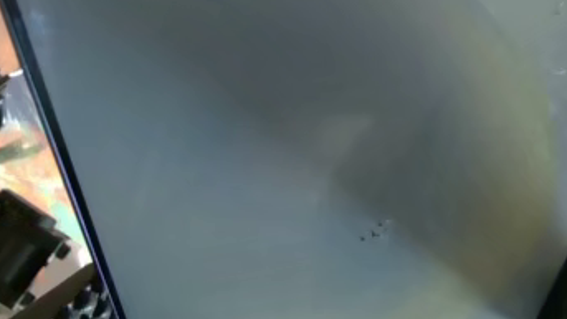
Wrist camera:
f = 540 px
Question: For the fingertips to meet the phone, what sideways, vertical and forward/back shift is required? (Unit: inches) Positive means right and down and forward.
Answer: [0.3, -2.1, -0.2]

